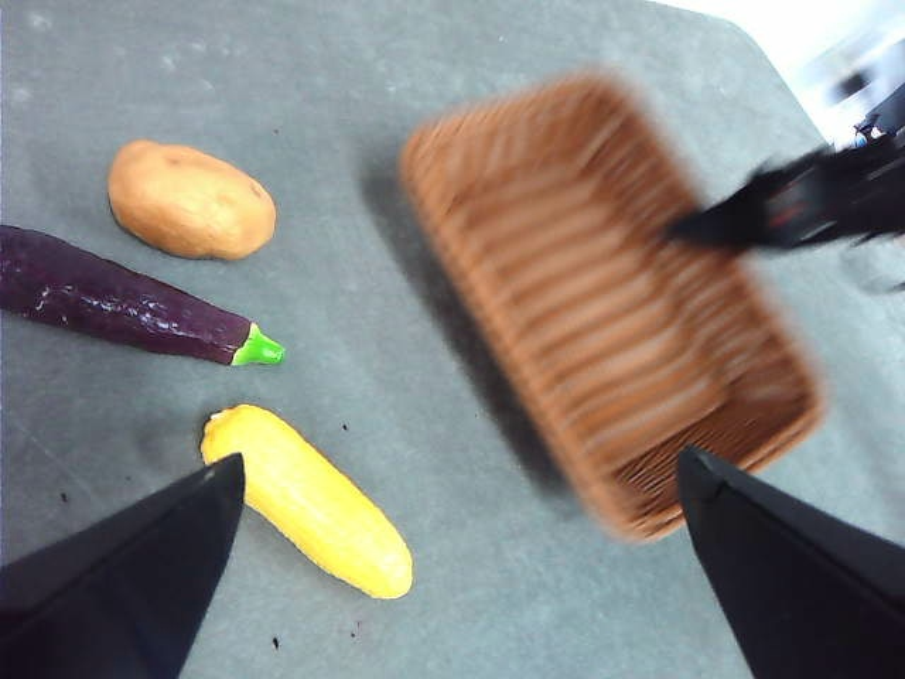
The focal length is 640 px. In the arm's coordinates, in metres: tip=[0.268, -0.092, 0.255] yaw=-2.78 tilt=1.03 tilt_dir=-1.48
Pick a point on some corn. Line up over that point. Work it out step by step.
Corn: pixel (303, 497)
Spot straight below the gripper: (261, 660)
Error right in the image ≈ 0.002 m
Error up in the image ≈ 0.068 m
Image right, in the arm's axes = (cos(yaw), sin(yaw)) = (cos(-2.78), sin(-2.78)) = (-0.935, -0.354)
Image up, in the arm's axes = (-sin(yaw), cos(yaw)) = (0.354, -0.935)
Move = error right · image right + error up · image up = 0.002 · (-0.935, -0.354) + 0.068 · (0.354, -0.935) = (0.022, -0.064) m
New position = tip + move = (0.268, -0.092) + (0.022, -0.064) = (0.290, -0.156) m
Distance to move = √(0.022² + (-0.064)²) = 0.068 m
Lined up before the move (within 0.02 m)? 0.068 ≥ 0.02, so no
